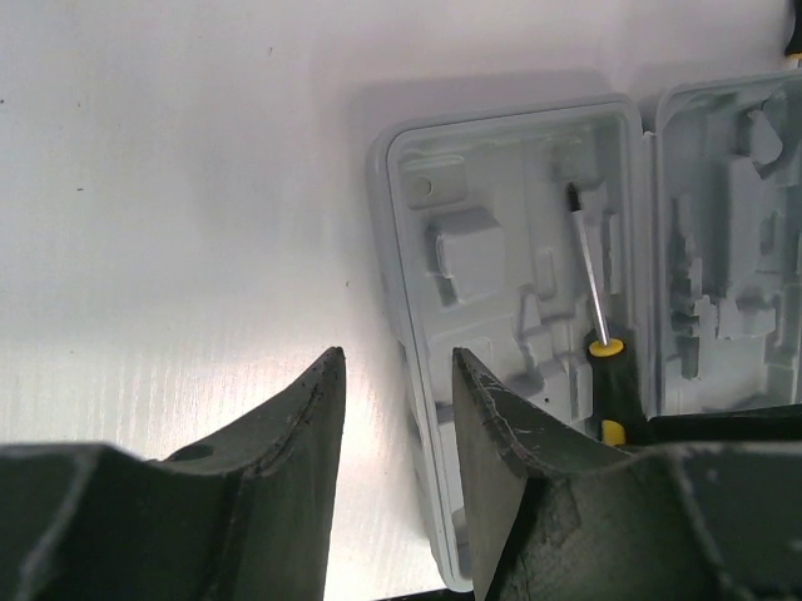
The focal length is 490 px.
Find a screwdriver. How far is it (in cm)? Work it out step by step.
Pixel: (610, 357)
Opposite edges: (567, 186), (627, 443)
Apparent span = √((627 − 567)² + (443 − 186)²) = 264 px
Physical span ≈ 12.1 cm
Depth = focal length × physical span / apparent span = 490 × 12.1 / 264 = 22.5 cm
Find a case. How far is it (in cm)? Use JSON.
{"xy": [692, 199], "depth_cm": 24.5}
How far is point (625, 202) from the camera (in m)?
0.21
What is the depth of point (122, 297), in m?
0.16
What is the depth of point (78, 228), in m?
0.15
